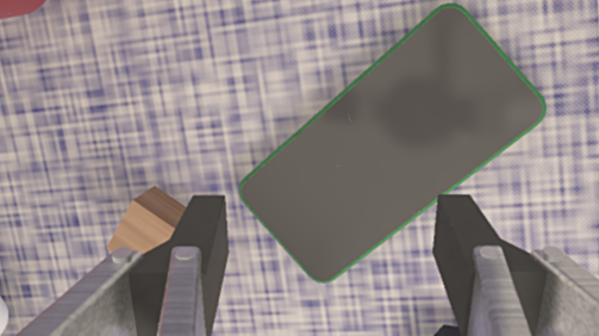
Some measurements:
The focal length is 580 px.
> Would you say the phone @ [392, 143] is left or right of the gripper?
Looks like right.
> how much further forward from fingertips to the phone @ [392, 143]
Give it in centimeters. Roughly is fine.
10 centimeters more.
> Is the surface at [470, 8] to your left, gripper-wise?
no
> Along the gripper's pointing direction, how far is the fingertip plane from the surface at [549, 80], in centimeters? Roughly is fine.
Approx. 10 centimeters.
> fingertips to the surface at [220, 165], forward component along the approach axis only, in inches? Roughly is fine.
5 inches more.
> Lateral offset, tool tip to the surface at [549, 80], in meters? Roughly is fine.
Approximately 0.10 meters to the right.
